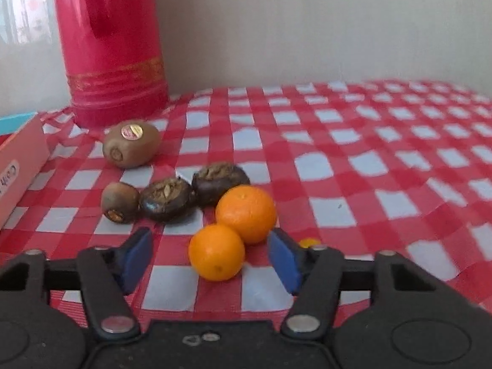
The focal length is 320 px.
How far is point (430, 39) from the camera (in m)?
0.466
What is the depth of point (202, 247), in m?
0.165
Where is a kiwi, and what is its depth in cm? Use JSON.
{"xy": [131, 144], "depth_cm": 28.2}
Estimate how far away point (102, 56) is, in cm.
36.5
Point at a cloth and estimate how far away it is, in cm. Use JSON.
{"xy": [431, 173], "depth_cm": 23.8}
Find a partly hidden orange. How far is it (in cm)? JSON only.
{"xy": [215, 249], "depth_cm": 16.2}
